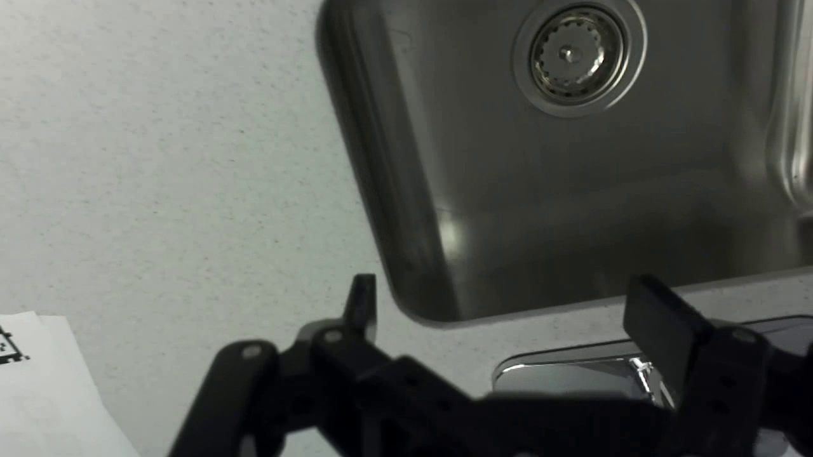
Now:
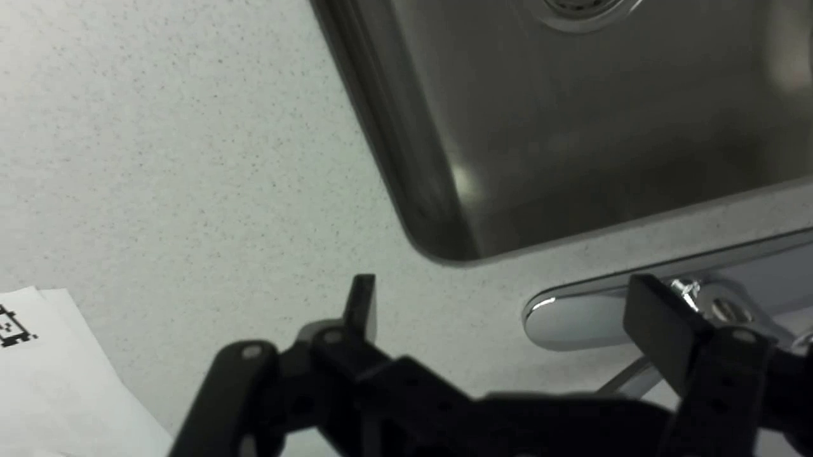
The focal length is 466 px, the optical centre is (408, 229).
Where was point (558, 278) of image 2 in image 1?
[527, 346]
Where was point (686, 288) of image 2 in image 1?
[642, 366]
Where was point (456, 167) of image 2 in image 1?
[444, 225]
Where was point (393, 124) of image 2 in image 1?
[389, 184]
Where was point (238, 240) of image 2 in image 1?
[236, 287]
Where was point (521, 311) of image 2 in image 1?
[491, 372]
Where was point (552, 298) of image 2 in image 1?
[521, 364]
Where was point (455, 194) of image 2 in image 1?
[441, 251]
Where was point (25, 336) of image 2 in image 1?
[17, 357]
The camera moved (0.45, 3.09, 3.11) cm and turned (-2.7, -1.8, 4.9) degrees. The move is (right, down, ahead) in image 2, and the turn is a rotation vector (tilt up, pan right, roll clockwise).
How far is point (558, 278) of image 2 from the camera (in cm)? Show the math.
Same point in image 1: (527, 346)
Lens distortion: small
Corrected for the turn = (527, 346) rotated by (2.7, 1.8, -4.9) degrees = (550, 313)
Disparity in y = 313 - 278 = 35 px
Pixels from centre = 313 - 229 = 84 px
Depth = (focal length * move down - pixels from centre * move ahead) / disparity = (466 * 3.09 - 84 * 3.11) / 35 = (1439.94 - 261.24) / 35 = 1178.7 / 35 = 33.7 cm
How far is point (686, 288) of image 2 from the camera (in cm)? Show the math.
Same point in image 1: (642, 366)
Lens distortion: small
Corrected for the turn = (642, 366) rotated by (2.7, 1.8, -4.9) degrees = (668, 323)
Disparity in y = 323 - 288 = 35 px
Pixels from centre = 323 - 229 = 94 px
Depth = (focal length * move down - pixels from centre * move ahead) / disparity = (466 * 3.09 - 94 * 3.11) / 35 = (1439.94 - 292.34) / 35 = 1147.6 / 35 = 32.8 cm
